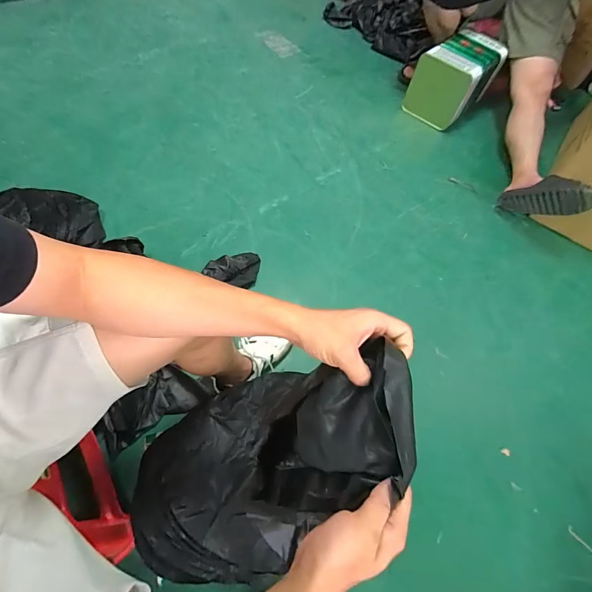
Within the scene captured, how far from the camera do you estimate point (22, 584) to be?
0.342 meters

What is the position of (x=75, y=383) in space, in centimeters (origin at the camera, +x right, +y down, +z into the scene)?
(-27.9, 11.0, 41.1)

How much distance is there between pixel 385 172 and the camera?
1383mm

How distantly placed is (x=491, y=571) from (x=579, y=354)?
26.39 inches

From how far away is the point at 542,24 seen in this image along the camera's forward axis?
57.63 inches

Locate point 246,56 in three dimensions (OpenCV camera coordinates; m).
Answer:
(-0.247, -1.155, 1.652)

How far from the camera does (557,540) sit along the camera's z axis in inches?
32.82

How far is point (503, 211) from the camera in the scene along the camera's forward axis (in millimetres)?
1331

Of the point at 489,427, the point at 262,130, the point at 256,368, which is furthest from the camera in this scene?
the point at 262,130

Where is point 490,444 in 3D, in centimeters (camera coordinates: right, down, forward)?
(51.1, 39.6, 94.0)

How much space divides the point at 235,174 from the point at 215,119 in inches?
11.06

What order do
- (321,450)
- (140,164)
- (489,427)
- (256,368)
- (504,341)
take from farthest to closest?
(140,164)
(504,341)
(489,427)
(256,368)
(321,450)

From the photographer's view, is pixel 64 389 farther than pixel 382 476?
Yes

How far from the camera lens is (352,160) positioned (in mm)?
1378

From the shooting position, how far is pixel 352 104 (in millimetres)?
1554

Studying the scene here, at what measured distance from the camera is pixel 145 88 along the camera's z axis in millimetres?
1402

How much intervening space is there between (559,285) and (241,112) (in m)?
1.328

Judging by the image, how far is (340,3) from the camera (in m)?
1.838

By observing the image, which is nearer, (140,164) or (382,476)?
(382,476)

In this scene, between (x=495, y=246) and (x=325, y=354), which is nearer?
(x=325, y=354)

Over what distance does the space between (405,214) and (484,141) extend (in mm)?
544

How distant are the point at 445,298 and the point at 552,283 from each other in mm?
384

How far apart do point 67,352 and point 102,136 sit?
1.188 meters
